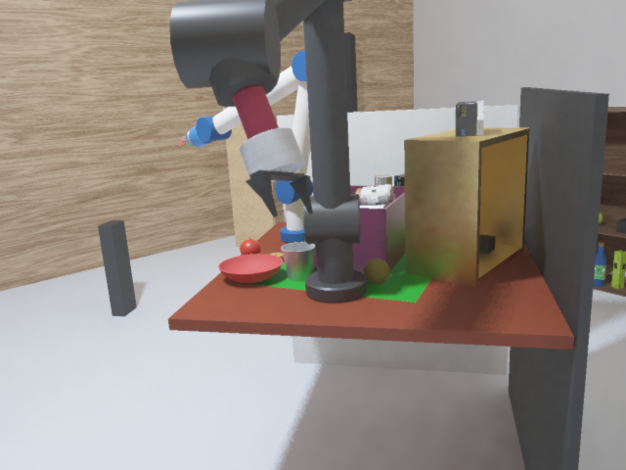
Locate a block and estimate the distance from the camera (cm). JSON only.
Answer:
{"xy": [486, 244], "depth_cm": 144.1}

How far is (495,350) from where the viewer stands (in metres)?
2.067

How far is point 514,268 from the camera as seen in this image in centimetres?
137.1

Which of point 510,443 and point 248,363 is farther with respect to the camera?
point 248,363

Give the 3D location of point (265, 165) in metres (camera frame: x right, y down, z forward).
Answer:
(-0.058, -0.084, 0.671)

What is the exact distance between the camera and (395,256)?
144.2 cm

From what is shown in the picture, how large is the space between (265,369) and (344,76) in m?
1.419

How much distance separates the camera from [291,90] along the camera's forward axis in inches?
63.06

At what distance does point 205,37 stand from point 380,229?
0.774m

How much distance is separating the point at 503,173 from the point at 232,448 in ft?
3.834

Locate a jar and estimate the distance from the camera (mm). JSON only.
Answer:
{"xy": [377, 195], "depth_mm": 1531}

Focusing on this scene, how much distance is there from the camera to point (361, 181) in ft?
6.588

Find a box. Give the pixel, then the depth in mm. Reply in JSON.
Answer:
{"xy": [469, 118], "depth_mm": 1287}

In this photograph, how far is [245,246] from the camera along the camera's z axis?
154.3 cm

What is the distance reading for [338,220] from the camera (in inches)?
46.55

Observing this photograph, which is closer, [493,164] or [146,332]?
[493,164]

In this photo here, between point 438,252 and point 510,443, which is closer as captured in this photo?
point 438,252

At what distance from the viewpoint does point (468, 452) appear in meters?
1.663

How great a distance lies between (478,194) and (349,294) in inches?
14.16

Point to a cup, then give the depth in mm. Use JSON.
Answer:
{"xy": [298, 259], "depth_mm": 1340}

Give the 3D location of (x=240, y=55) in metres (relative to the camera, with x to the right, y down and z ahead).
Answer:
(-0.089, -0.220, 0.674)
